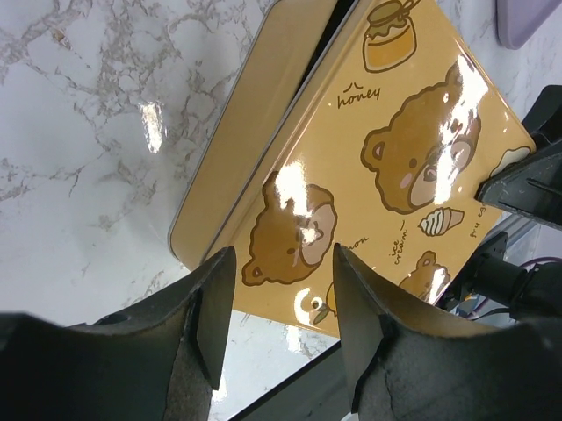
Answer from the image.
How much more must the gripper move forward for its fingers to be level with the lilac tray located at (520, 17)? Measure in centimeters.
~34.4 cm
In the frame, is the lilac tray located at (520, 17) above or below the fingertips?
above
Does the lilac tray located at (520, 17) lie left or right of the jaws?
right
